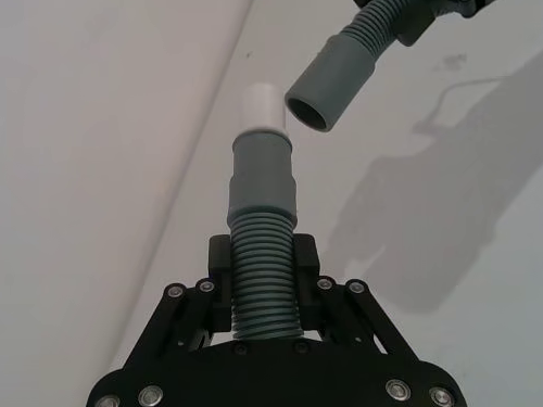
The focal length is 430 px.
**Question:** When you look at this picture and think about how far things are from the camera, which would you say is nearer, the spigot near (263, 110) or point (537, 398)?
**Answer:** The spigot near (263, 110) is the nearer one.

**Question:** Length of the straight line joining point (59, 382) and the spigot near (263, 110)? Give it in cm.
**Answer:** Estimated: 31.8 cm.

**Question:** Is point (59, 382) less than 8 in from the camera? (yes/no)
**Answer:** No

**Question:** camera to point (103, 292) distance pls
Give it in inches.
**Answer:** Its depth is about 15.2 in.

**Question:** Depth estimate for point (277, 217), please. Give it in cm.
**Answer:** Roughly 14.7 cm from the viewpoint.

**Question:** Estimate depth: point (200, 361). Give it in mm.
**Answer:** I'd estimate 98 mm.

